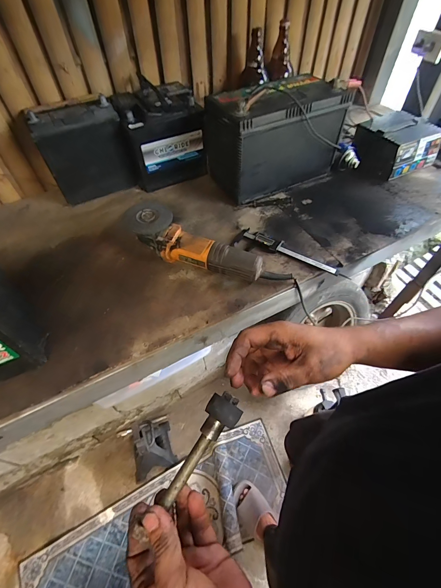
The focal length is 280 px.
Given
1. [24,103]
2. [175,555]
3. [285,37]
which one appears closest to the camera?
[175,555]

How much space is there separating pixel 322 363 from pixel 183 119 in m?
0.69

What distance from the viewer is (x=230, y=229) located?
694 millimetres

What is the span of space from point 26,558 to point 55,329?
3.890 feet

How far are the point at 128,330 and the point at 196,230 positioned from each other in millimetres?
300

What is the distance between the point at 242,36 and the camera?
77.1cm

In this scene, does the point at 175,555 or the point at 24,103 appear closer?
the point at 175,555

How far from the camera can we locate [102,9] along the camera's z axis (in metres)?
0.65

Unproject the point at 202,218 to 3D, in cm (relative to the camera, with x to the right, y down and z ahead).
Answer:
(-4.5, -18.9, 71.4)

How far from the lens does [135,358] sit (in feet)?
1.62

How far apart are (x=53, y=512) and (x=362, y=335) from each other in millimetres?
1486

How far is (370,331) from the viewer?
32.7 cm

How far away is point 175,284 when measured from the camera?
0.59m

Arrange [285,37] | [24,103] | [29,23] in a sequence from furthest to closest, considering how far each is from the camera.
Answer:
1. [285,37]
2. [24,103]
3. [29,23]

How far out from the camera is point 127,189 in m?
0.80

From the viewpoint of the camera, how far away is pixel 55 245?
0.67 metres

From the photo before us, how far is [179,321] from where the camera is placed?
53.2 cm

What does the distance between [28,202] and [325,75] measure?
1313mm

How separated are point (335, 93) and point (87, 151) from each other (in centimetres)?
61.8

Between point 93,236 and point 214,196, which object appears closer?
point 93,236

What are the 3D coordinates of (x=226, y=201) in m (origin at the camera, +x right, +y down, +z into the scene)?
(0.016, -0.243, 0.747)

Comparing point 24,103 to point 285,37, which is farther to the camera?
point 285,37

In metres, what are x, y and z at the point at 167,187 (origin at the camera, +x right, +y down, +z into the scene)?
(-0.150, -0.300, 0.803)
